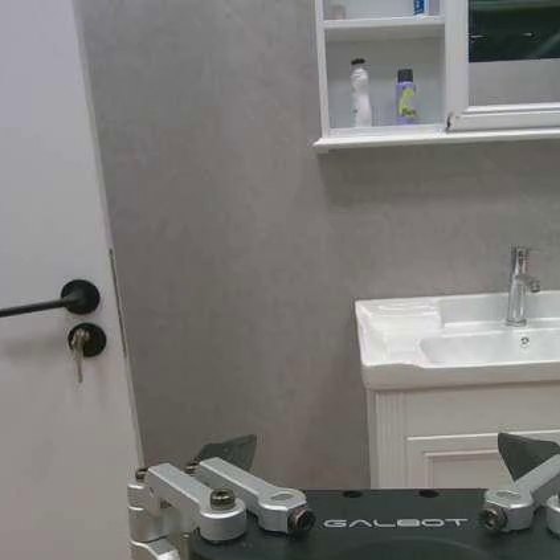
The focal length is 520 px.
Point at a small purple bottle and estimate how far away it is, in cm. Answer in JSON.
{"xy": [407, 89], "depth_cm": 14.6}
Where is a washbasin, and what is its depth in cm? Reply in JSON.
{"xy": [448, 340], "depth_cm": 15.0}
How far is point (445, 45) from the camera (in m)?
0.144
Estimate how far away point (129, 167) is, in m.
0.148
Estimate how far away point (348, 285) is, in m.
0.158
